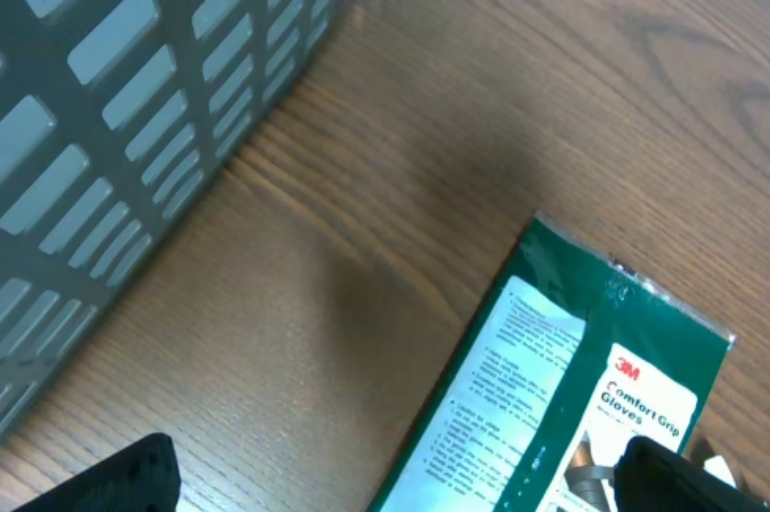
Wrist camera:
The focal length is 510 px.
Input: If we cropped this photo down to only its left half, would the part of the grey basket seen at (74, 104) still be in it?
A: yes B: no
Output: A
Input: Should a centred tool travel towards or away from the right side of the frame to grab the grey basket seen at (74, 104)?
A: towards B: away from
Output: B
